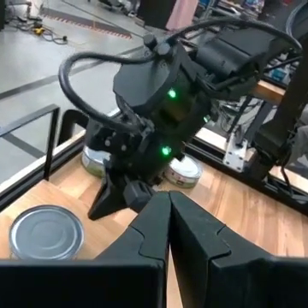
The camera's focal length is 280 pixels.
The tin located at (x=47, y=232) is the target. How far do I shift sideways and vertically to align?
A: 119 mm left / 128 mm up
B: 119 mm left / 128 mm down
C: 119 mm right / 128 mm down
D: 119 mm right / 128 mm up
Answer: B: 119 mm left / 128 mm down
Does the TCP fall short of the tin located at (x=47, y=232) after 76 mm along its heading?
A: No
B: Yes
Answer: B: Yes
